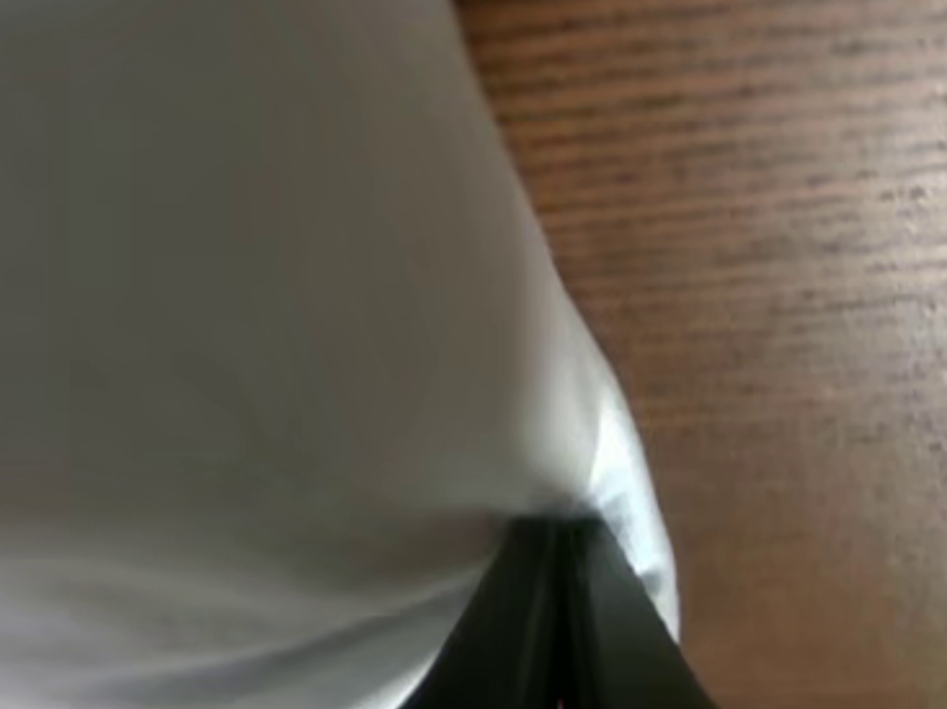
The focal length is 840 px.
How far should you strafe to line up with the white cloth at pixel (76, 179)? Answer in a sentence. The left/right gap between the gripper fingers and the white cloth at pixel (76, 179) measures 4.1 centimeters left.
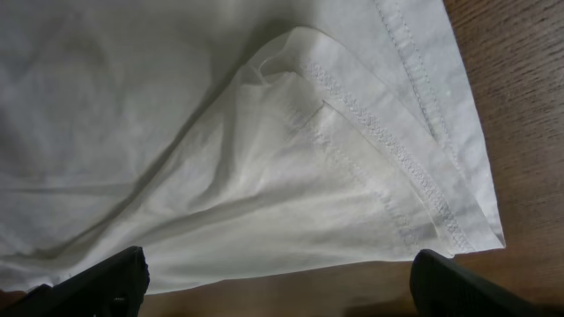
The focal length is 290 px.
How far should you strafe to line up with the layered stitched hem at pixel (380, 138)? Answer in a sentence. The left/right gap between the gripper fingers and the layered stitched hem at pixel (380, 138) measures 5.1 centimeters right.
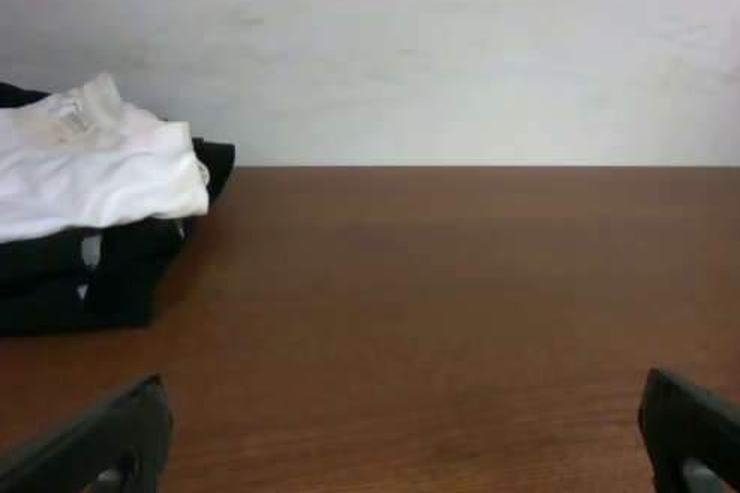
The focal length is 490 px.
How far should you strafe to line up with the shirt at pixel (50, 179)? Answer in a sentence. The left/right gap between the gripper fingers and the shirt at pixel (50, 179) measures 26.2 centimeters left.
